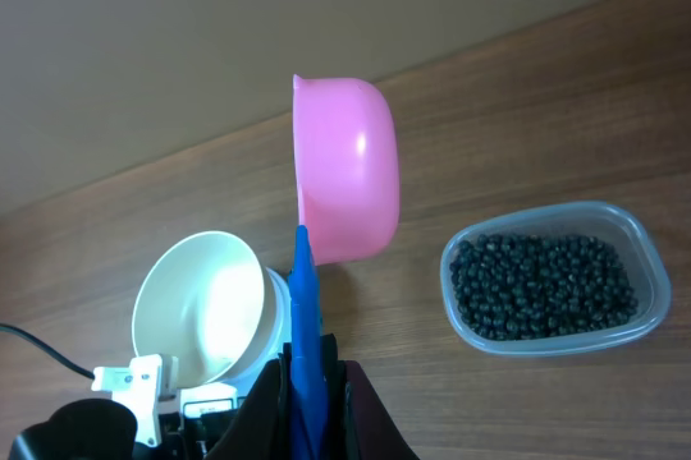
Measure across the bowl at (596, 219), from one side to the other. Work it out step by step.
Physical span ≈ 12.1 cm
Edge pixels: (543, 208), (566, 353)
Apparent span = √((566 - 543)² + (353 - 208)²) = 147 px
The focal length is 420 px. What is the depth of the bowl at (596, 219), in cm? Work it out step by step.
Distance from the camera = focal length · physical span / apparent span = 420 · 12.1 / 147 = 34.6 cm
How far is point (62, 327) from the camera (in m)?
0.655
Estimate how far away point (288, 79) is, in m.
0.595
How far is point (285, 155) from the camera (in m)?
0.610
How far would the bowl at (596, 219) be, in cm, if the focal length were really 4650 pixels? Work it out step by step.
Distance from the camera = focal length · physical span / apparent span = 4650 · 12.1 / 147 = 382.8 cm
